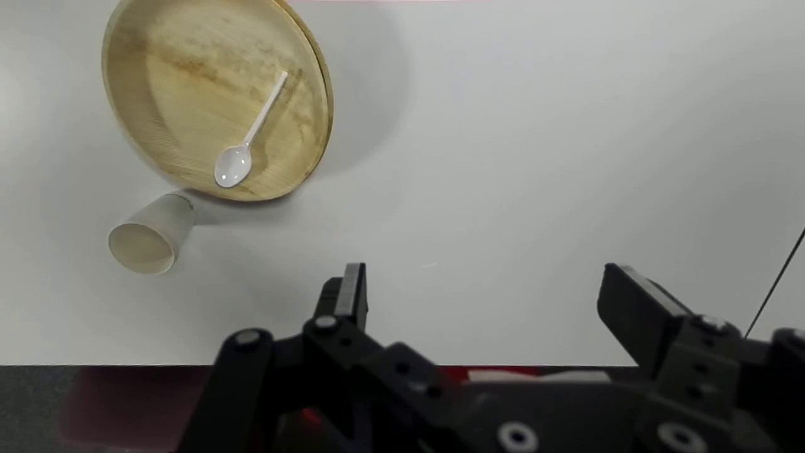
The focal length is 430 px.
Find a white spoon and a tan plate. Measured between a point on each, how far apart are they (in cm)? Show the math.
White spoon: at (250, 137), depth: about 50.7 cm
Tan plate: at (188, 94), depth: about 49.8 cm
Difference across the image: about 8.4 cm
Depth difference = 50.7 - 49.8 = 0.9 cm
Straight-line distance = sqrt(difference across the image^2 + depth difference^2) = sqrt(8.4^2 + 0.9^2) = 8.4 cm
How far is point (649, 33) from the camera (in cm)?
47.6
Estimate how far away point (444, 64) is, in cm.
49.7
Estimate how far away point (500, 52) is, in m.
0.488
